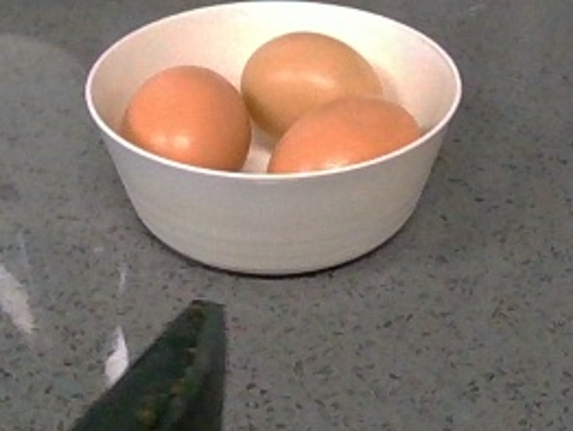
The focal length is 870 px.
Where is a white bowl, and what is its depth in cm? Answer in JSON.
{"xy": [246, 219], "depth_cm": 24.2}
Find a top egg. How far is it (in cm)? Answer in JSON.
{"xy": [298, 71], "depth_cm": 29.5}
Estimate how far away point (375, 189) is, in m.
0.244
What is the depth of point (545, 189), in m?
0.309
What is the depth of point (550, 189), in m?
0.309
